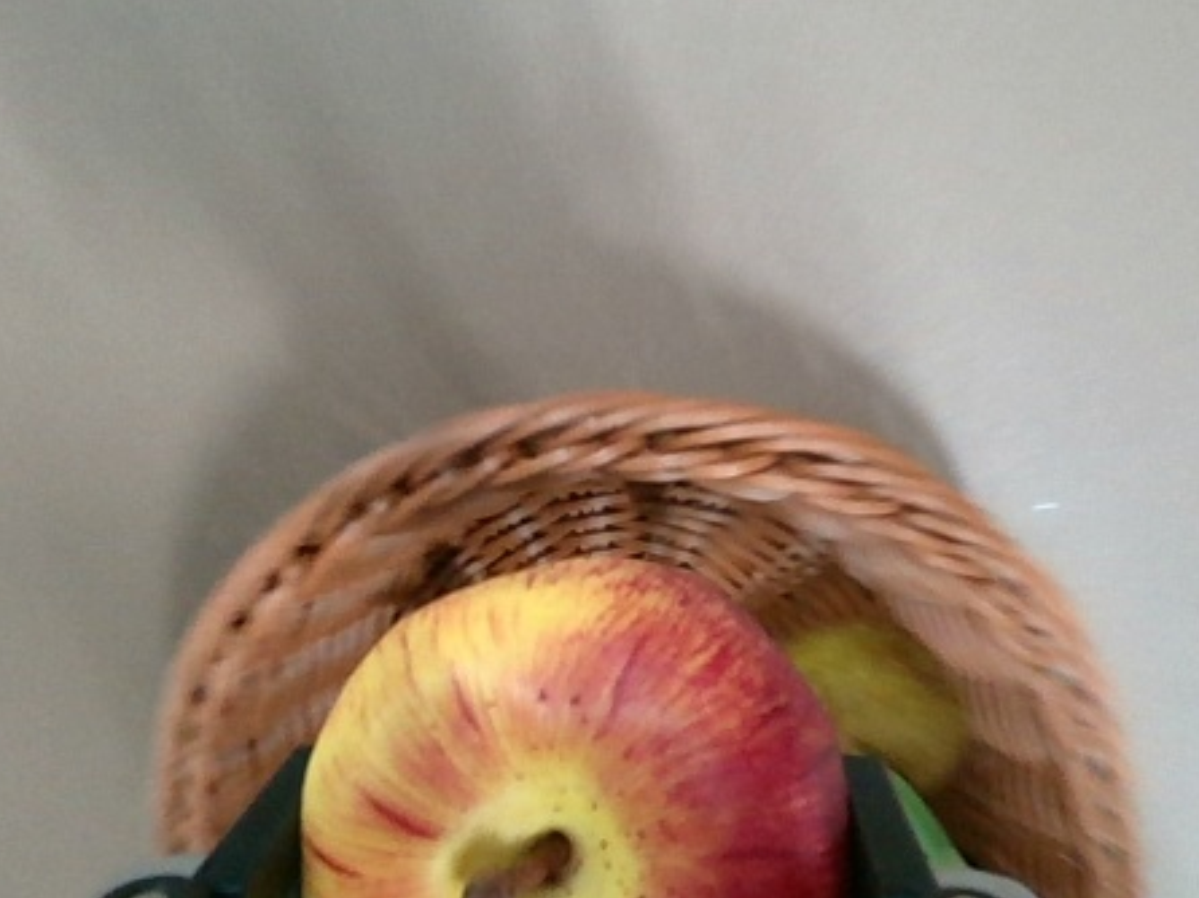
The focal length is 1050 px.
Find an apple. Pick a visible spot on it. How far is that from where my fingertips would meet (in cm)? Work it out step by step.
Where the fingertips would meet: at (588, 833), depth ≈ 16.4 cm
Apple: at (571, 818), depth ≈ 11.7 cm
Forward = object depth - fingertip depth = 11.7 - 16.4 = -4.7 cm
Right of the fingertips ≈ 0.1 cm
Down from the fingertips ≈ -2.0 cm
Distance = √(forward² + right² + down²) = √((-4.7)² + 0.1² + (-2.0)²) = 5.1 cm
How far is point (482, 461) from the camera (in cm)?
22.0
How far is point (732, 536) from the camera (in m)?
0.284
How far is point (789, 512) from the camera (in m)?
0.273
